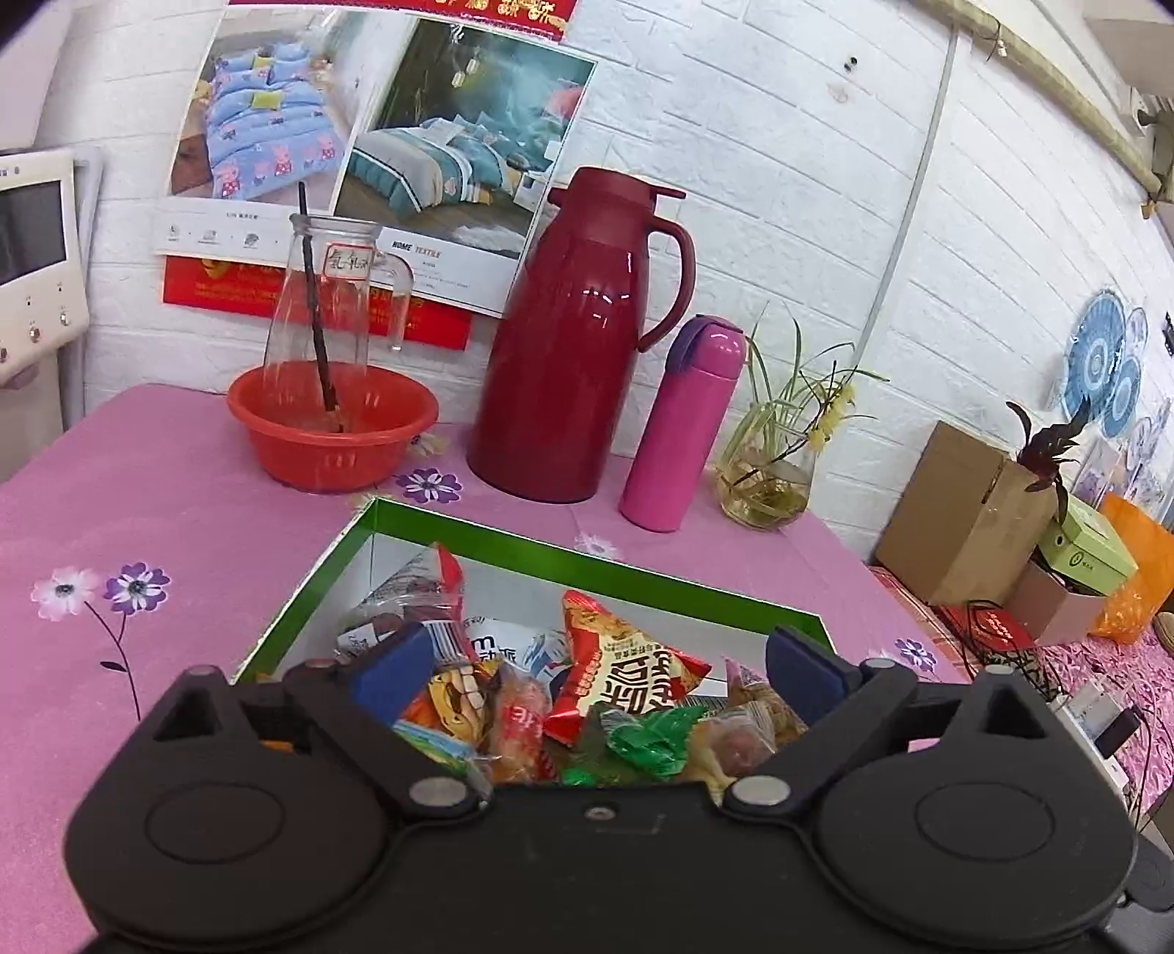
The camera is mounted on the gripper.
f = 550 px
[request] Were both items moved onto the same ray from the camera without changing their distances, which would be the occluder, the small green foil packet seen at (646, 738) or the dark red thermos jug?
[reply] the small green foil packet
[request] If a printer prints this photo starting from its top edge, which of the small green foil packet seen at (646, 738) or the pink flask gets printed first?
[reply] the pink flask
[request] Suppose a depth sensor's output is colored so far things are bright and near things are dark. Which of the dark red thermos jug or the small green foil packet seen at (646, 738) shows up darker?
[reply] the small green foil packet
